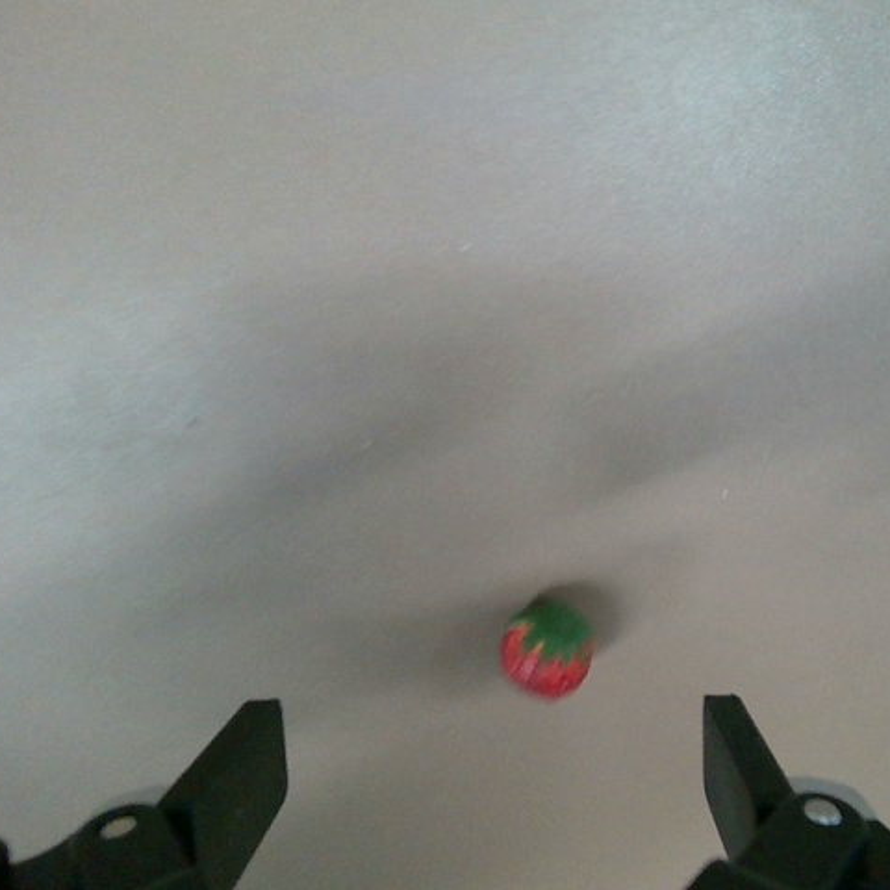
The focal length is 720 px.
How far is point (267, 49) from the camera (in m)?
0.21
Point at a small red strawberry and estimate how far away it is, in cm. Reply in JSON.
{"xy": [547, 635], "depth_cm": 24.5}
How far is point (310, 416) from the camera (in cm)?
23.9
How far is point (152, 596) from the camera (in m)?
0.26
